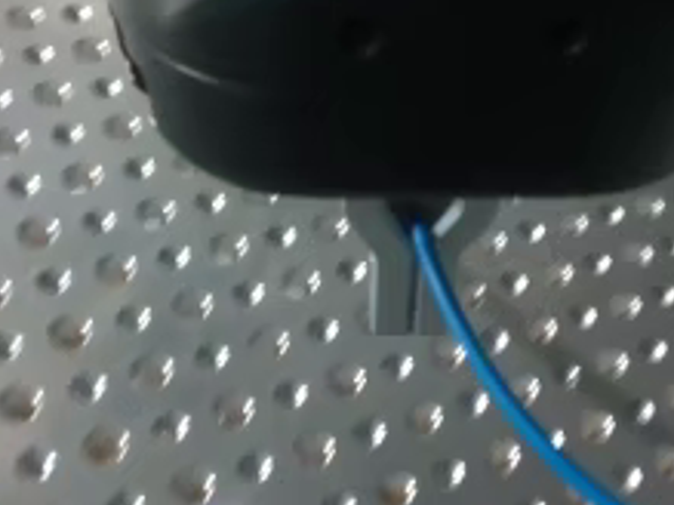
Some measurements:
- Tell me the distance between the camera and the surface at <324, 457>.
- 0.207 metres
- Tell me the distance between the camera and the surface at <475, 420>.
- 0.222 metres
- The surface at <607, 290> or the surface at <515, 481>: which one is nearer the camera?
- The surface at <515, 481>
